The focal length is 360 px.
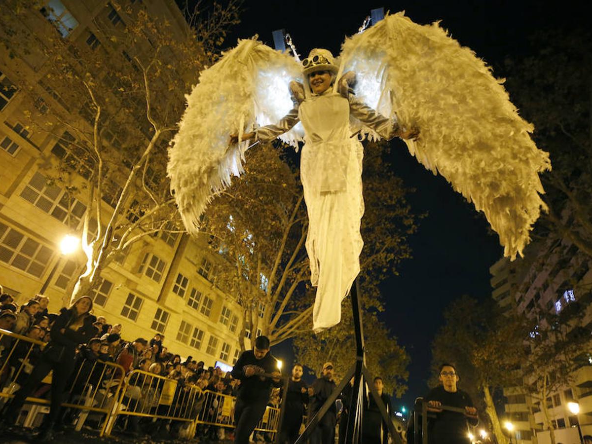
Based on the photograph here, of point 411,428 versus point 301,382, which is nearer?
point 411,428

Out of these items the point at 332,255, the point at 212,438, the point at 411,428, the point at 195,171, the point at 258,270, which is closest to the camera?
the point at 332,255

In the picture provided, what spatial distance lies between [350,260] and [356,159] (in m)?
0.84

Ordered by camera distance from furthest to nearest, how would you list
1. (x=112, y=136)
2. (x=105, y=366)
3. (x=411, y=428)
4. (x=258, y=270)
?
(x=112, y=136), (x=258, y=270), (x=105, y=366), (x=411, y=428)

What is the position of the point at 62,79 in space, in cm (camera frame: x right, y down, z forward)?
(-738, -452, 1110)

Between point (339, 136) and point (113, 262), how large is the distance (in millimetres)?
21201

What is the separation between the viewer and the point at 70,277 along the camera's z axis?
62.9 feet

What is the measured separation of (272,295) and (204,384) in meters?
5.22

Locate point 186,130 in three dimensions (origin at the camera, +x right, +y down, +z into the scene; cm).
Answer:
(-89, -74, 287)

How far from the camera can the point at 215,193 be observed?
306 centimetres

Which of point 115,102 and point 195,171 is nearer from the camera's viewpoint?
point 195,171

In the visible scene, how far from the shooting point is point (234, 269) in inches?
572

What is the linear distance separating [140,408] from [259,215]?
25.3 feet

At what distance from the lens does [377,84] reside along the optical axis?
2804 millimetres

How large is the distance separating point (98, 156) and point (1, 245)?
948cm

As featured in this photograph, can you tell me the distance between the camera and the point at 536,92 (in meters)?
12.0

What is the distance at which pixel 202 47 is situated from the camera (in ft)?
38.4

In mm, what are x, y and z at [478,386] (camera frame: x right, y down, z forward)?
(16323, 14750, 32167)

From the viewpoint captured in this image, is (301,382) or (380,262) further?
(380,262)

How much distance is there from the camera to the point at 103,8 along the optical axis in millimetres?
19623

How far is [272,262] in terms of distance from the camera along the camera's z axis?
1380 cm

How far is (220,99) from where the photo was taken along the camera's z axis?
289 centimetres

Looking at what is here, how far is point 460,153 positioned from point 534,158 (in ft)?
1.41
